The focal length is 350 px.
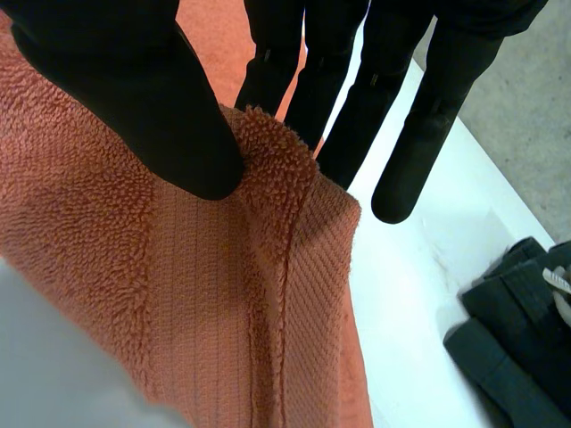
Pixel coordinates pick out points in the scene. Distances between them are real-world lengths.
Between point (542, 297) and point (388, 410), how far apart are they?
14.8 centimetres

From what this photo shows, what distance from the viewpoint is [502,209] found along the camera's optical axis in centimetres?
48.8

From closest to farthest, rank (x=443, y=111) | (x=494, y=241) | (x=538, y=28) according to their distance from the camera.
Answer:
1. (x=443, y=111)
2. (x=494, y=241)
3. (x=538, y=28)

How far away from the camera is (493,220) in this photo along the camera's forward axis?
439 mm

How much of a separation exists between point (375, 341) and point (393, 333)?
2.0 cm

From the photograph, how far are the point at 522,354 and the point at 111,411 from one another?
10.32 inches

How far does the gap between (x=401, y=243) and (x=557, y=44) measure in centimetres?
45.7

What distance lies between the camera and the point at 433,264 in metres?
0.298

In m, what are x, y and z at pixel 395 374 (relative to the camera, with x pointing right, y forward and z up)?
(0.070, 0.215, -0.101)

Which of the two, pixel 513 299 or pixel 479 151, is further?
pixel 479 151

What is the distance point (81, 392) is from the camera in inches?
5.23

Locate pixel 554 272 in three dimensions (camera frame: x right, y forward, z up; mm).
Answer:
(257, 329, -58)

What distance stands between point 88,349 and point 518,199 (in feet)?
2.108

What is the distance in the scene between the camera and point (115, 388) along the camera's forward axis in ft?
0.455

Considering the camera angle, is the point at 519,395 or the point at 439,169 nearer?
the point at 519,395

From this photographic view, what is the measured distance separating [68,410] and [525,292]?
285mm

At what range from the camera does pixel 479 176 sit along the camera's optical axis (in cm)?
50.4

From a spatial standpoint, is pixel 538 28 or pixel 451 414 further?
pixel 538 28

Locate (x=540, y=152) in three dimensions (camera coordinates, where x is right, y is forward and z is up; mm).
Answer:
(413, 558, 93)

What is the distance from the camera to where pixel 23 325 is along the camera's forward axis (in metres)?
0.133

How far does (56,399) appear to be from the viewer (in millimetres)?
128

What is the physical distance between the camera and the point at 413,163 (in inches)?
4.55

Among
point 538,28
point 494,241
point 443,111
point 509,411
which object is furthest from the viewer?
point 538,28
